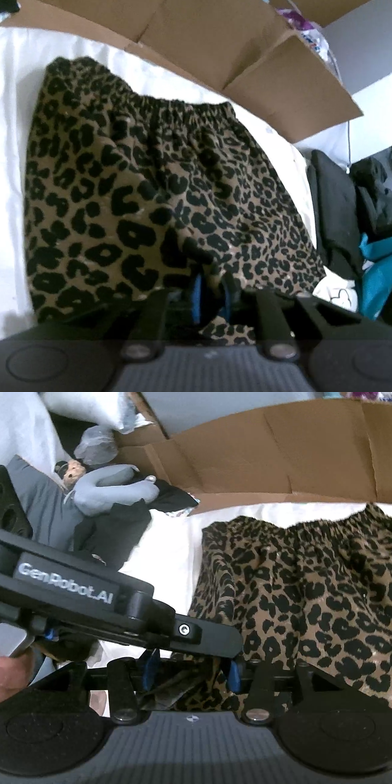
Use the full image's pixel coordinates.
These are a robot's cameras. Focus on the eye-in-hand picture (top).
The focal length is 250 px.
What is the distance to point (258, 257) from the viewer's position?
32.4 centimetres

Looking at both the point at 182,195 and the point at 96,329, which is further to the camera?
the point at 182,195

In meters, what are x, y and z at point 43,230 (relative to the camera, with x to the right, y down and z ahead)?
(-0.140, 0.028, 0.194)

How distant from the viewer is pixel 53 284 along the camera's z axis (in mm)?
179

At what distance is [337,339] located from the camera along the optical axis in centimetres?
5.4

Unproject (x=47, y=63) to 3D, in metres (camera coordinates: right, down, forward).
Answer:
(-0.205, -0.184, 0.256)

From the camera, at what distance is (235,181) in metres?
0.34

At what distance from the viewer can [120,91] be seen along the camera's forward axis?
11.04 inches

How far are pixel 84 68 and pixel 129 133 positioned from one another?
117mm

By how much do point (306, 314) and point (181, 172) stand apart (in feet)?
0.78

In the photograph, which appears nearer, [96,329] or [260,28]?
[96,329]

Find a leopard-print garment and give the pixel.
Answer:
[153,193]

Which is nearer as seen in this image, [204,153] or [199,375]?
[199,375]

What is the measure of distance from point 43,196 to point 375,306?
0.63 m

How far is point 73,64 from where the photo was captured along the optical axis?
0.833ft

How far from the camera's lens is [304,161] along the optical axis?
532 mm

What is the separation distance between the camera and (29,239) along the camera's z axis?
0.19m

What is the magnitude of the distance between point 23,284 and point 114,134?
17.7cm
